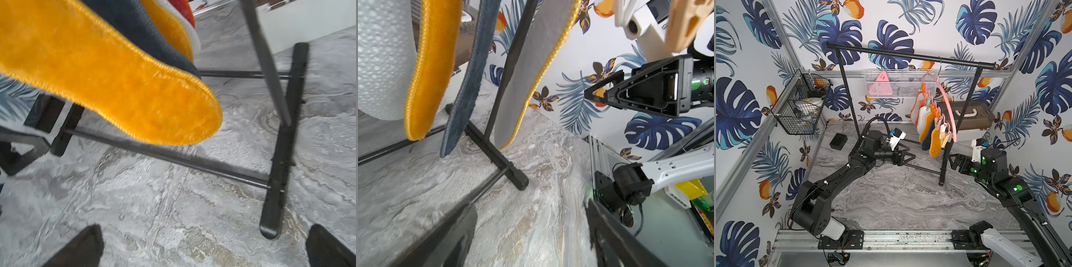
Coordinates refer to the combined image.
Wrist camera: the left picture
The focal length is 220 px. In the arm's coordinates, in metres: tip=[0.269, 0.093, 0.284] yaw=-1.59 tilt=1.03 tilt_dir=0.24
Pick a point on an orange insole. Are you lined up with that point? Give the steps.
Orange insole: at (70, 50)
Going straight down, the gripper lands at: (281, 246)
Offset right in the picture ≈ -0.067 m
Offset up in the picture ≈ 0.089 m
Picture right, in the arm's axes = (cos(yaw), sin(yaw)) = (cos(-1.59), sin(-1.59)) = (-0.019, -1.000)
Picture up, in the arm's axes = (-sin(yaw), cos(yaw)) = (1.000, -0.019)
Move = offset right × picture right + offset up × picture up = -0.067 × (-0.019, -1.000) + 0.089 × (1.000, -0.019) = (0.090, 0.065) m
Target = tip + move = (0.269, 0.093) + (0.090, 0.065) = (0.359, 0.158) m
Distance to move = √(0.090² + 0.065²) = 0.111 m
Lined up (within 0.02 m)? 0.111 ≥ 0.02, so no
